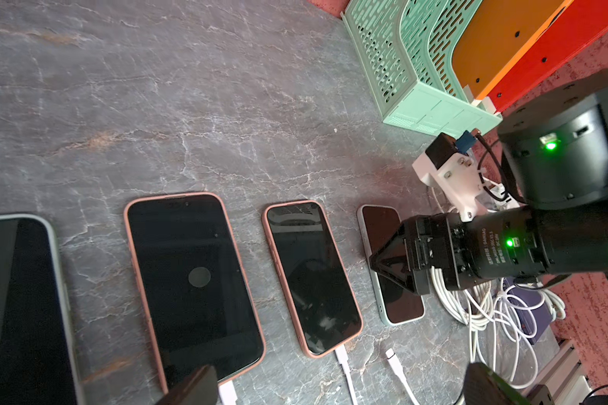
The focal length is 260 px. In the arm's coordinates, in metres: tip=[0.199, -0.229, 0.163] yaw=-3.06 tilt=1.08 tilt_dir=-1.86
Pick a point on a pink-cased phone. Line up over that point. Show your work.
Pink-cased phone: pixel (203, 193)
Going straight down, the gripper lands at: (236, 377)
Gap right in the image ≈ -0.056 m
Gap up in the image ≈ 0.139 m
Image right, in the arm's axes = (cos(yaw), sin(yaw)) = (cos(-3.06), sin(-3.06)) = (-0.997, -0.082)
Image up, in the arm's axes = (-sin(yaw), cos(yaw)) = (0.082, -0.997)
Move = gap right · image right + gap up · image up = -0.056 · (-0.997, -0.082) + 0.139 · (0.082, -0.997) = (0.067, -0.134) m
Goal = tip + move = (0.199, -0.229) + (0.067, -0.134) = (0.266, -0.363) m
Length of the move = √(0.067² + (-0.134)²) = 0.150 m
Already lined up (within 0.02 m)? 0.150 ≥ 0.02, so no
